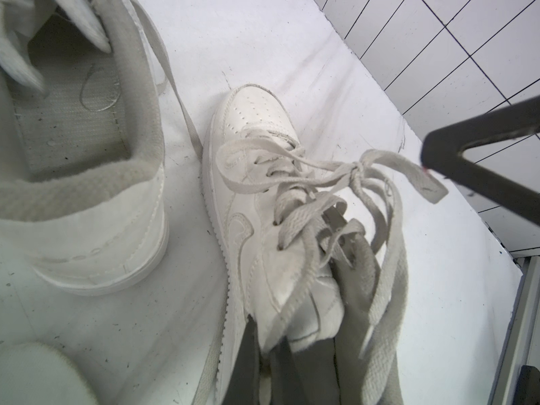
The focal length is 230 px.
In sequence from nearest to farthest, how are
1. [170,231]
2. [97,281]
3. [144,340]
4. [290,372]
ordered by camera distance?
[290,372]
[97,281]
[144,340]
[170,231]

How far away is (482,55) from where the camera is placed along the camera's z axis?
1.174ft

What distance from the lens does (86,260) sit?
8.9 cm

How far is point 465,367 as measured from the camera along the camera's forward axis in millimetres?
251

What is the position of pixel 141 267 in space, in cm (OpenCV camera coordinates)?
(-7.3, 3.5, 12.6)

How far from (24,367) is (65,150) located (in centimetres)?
12.7

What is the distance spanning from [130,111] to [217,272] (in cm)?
11.9

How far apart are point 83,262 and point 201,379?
4.33 inches

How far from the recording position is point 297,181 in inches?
4.76

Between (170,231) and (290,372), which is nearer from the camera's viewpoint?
(290,372)

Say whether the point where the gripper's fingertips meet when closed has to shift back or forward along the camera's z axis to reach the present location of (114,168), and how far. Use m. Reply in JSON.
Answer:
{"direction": "back", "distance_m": 0.017}

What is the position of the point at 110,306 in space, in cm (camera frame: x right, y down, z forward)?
(-10.3, 6.3, 14.2)

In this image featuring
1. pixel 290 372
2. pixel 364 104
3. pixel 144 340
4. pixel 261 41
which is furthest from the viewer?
pixel 364 104

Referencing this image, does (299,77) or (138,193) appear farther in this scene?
(299,77)

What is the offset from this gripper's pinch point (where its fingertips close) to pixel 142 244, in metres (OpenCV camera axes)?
(-0.057, -0.032, 0.011)

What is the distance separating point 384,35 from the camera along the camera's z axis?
1.432 ft

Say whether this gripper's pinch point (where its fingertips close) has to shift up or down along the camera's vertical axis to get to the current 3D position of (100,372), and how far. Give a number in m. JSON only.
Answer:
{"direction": "down", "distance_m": 0.044}

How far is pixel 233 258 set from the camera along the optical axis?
0.128m

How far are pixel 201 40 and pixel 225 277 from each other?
0.823 ft

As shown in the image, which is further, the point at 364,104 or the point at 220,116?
the point at 364,104

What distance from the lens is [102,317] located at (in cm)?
13.8

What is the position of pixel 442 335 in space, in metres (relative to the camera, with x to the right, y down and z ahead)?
(0.185, 0.135, 0.253)

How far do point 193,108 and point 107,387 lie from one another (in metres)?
0.213

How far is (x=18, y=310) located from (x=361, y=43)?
1.951ft

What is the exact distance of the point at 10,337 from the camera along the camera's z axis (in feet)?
0.389

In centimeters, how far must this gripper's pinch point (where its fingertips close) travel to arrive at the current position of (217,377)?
8.8

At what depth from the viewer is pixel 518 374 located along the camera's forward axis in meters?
0.276
